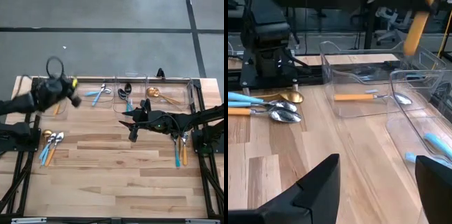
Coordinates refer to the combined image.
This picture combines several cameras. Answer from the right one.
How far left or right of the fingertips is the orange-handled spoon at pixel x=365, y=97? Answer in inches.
0.2 in left

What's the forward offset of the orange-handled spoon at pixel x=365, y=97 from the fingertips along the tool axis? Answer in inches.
16.3 in

